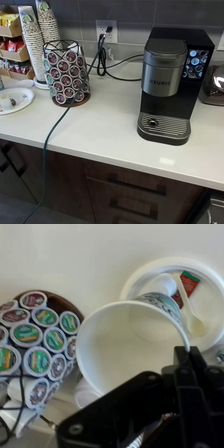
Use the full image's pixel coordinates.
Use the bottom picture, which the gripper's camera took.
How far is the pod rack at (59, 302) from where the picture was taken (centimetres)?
about 50.8 centimetres
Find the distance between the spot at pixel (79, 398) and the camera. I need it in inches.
about 20.4 inches
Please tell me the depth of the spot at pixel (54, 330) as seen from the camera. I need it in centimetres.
about 45.4 centimetres
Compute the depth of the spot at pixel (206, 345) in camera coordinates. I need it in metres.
about 0.466 metres
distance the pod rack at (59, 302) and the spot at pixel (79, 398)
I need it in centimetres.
about 21.3 centimetres
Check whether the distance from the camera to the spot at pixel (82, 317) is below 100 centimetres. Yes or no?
yes
